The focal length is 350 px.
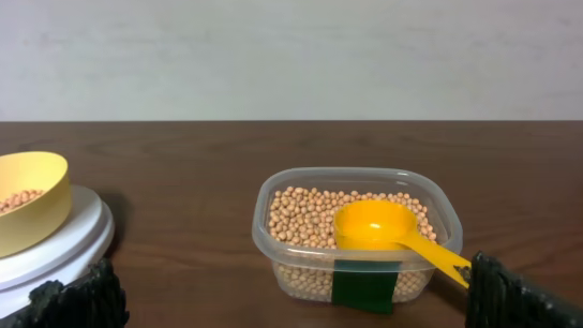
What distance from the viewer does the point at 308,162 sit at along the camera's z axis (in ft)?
1.599

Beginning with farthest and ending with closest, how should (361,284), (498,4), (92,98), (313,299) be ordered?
(92,98), (498,4), (313,299), (361,284)

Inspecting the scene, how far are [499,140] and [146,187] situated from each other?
0.513 meters

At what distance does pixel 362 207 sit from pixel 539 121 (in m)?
0.471

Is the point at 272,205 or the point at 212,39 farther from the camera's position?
the point at 212,39

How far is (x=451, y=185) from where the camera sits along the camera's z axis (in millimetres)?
427

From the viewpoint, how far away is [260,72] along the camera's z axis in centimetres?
57.7

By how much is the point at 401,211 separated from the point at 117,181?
1.203ft

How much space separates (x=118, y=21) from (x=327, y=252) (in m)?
0.510

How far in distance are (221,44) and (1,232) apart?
0.398 meters

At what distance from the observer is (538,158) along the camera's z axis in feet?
1.572

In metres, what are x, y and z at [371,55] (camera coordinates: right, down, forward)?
(0.127, -0.173, 0.559)

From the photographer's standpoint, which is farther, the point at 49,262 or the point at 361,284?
the point at 49,262

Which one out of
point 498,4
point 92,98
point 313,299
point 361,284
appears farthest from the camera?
point 92,98

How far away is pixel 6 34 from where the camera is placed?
0.558 m

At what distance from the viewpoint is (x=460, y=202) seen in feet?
1.307

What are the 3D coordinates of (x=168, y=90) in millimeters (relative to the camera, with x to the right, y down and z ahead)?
(-211, -126, 597)

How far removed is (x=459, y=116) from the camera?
60.6 centimetres

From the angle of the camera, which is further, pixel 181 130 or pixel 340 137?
pixel 181 130

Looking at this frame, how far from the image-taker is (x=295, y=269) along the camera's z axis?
25.8 centimetres

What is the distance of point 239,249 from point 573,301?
28.9 cm

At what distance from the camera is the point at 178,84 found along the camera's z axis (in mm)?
591

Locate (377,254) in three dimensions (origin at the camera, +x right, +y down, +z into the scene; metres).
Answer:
(0.060, 0.063, 0.241)
